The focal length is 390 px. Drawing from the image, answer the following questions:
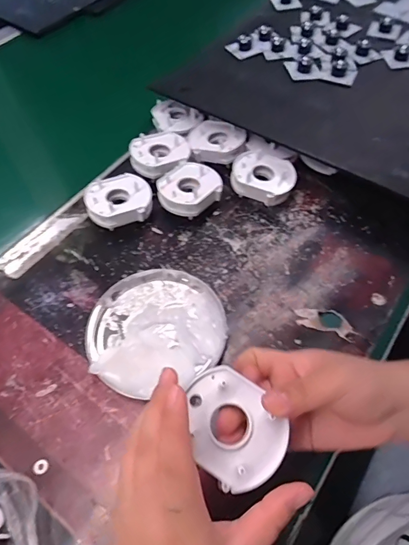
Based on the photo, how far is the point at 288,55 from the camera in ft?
1.766

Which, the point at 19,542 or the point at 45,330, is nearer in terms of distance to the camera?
the point at 19,542

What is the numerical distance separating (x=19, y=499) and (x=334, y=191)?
432 millimetres

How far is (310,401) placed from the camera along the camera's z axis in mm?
230

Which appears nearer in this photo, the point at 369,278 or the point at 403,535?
the point at 403,535

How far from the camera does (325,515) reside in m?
0.539

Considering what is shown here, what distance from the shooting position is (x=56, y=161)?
95.8 centimetres

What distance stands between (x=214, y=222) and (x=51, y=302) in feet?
0.643

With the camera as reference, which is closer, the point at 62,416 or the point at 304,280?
the point at 62,416

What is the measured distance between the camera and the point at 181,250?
1.404ft

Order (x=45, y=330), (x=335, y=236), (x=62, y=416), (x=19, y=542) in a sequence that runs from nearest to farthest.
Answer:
(x=19, y=542)
(x=62, y=416)
(x=45, y=330)
(x=335, y=236)

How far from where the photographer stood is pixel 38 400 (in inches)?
13.59

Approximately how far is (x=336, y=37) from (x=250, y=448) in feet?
1.908

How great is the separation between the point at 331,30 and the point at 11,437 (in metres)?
0.656

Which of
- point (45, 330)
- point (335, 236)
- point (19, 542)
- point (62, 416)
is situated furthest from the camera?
point (335, 236)

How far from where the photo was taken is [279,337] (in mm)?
367

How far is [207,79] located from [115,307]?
1.042 feet

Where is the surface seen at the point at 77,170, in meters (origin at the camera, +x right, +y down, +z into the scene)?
(-0.325, -0.263, 0.995)

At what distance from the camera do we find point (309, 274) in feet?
1.317

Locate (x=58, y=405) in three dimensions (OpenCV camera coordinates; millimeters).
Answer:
(-129, 117, 343)

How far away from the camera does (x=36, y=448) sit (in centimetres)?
32.4

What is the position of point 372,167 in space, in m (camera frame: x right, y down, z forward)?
(0.182, -0.114, 0.415)

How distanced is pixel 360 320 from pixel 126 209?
10.51 inches
